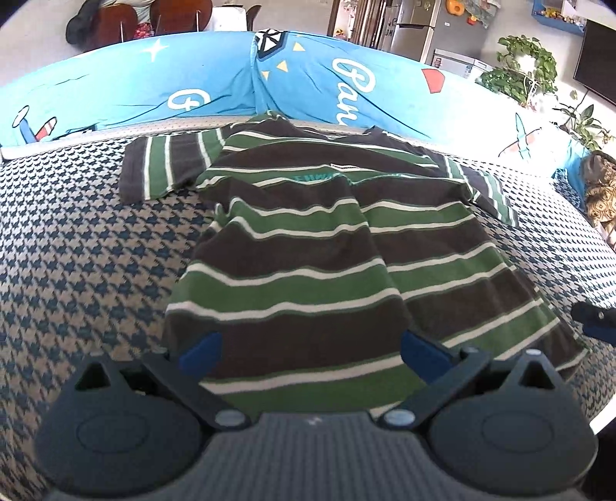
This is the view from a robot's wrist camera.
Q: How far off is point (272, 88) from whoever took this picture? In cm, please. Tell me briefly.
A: The camera is separated from point (272, 88) by 42.6 cm.
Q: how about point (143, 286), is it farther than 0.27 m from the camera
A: No.
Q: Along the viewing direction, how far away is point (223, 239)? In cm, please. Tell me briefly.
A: From the viewpoint of this photo, point (223, 239) is 22.1 cm away.
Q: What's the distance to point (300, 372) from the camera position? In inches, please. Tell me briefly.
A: Point (300, 372) sits 6.7 in from the camera.
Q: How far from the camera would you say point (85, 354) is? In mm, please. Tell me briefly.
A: From where the picture was taken, point (85, 354) is about 149 mm away.
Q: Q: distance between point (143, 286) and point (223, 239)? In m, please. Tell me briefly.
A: As the crow flies, point (143, 286) to point (223, 239) is 0.077 m.
